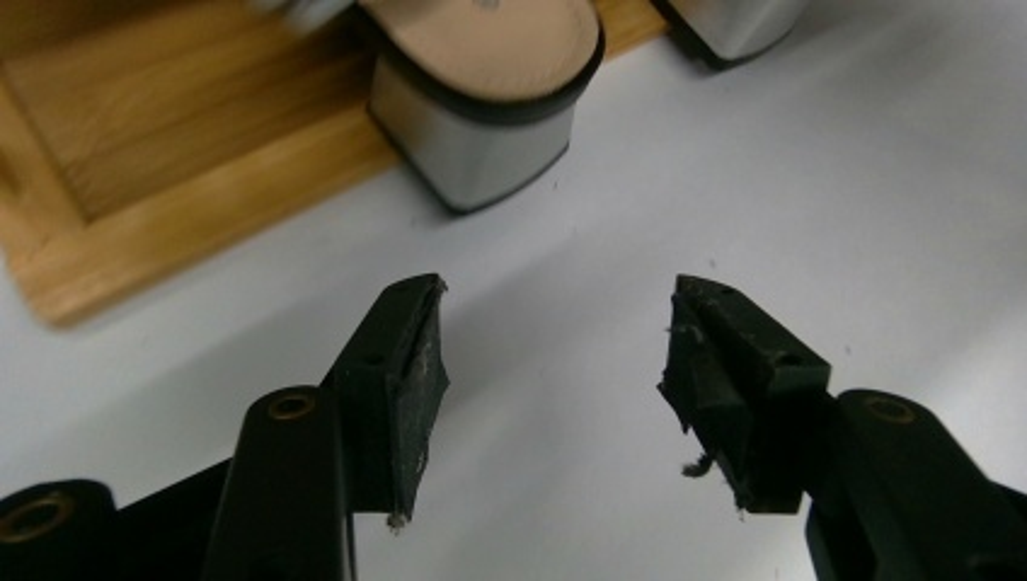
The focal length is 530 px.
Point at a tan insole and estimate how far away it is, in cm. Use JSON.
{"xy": [505, 49], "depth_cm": 12.7}
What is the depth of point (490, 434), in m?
0.16
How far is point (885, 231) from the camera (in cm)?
21.6
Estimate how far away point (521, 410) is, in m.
0.17
